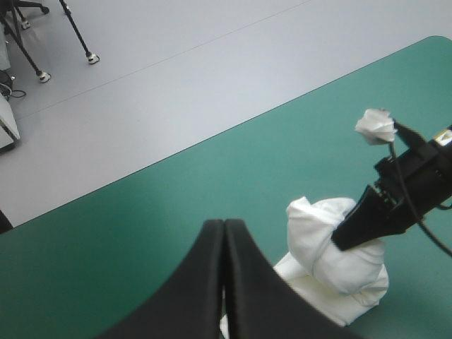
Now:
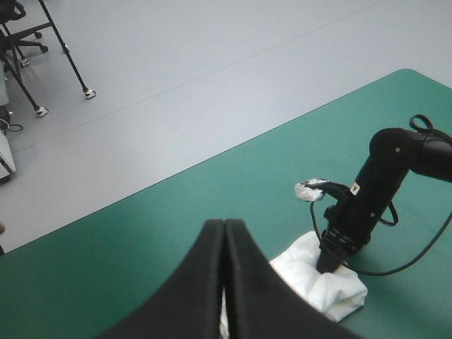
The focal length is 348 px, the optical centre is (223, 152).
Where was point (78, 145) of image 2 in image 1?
[82, 113]
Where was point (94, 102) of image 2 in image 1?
[98, 68]
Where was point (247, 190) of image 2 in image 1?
[259, 169]
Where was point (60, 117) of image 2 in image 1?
[63, 83]
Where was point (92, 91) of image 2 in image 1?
[96, 56]
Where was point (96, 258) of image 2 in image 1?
[100, 238]
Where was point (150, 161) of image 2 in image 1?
[155, 130]
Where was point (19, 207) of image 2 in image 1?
[25, 175]
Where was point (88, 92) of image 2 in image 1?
[91, 56]
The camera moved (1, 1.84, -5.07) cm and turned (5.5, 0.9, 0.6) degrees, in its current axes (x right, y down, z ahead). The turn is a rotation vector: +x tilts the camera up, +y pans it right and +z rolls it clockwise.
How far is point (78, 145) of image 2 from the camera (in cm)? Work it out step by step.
Same point in image 1: (82, 113)
Lens distortion: small
With the camera's turn undone = (82, 113) rotated by (-5.5, -0.9, -0.6) degrees = (76, 148)
Shift in y = 148 - 145 = 3 px, too small to triangulate
Estimated depth ≈ 225.4 cm
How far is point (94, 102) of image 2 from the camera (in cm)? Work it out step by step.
Same point in image 1: (98, 68)
Lens distortion: small
With the camera's turn undone = (98, 68) rotated by (-5.5, -0.9, -0.6) degrees = (93, 104)
Shift in y = 104 - 102 = 2 px, too small to triangulate
Estimated depth ≈ 258.2 cm
